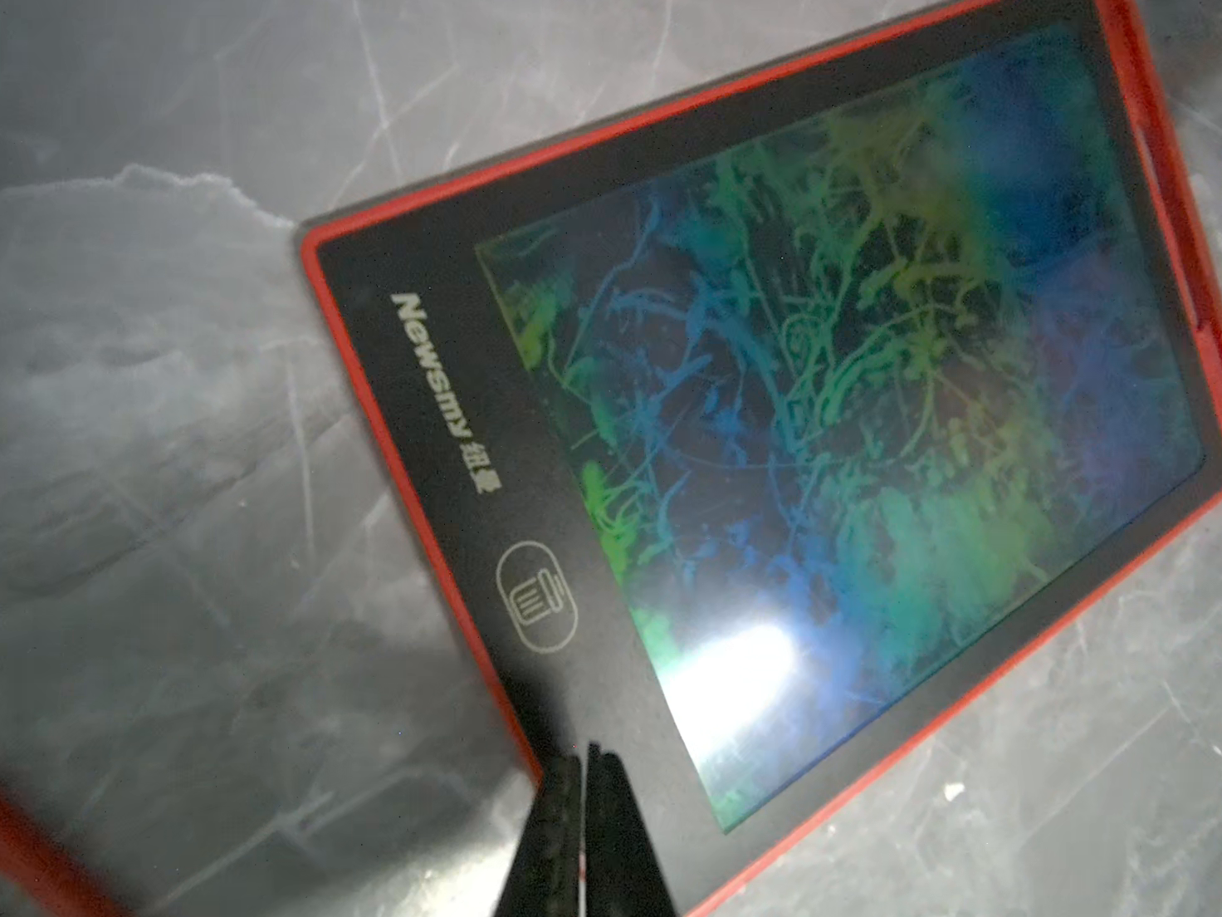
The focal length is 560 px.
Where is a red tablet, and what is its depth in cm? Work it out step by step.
Pixel: (793, 365)
Edges: (703, 87), (927, 731)
Size in the image = √((927 - 703)² + (731 - 87)²) = 682 px
Physical size ≈ 14.5 cm
Depth = focal length × physical size / size in the image = 560 × 14.5 / 682 = 11.9 cm
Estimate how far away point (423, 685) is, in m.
0.10
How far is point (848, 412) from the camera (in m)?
0.12
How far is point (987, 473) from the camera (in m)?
0.14
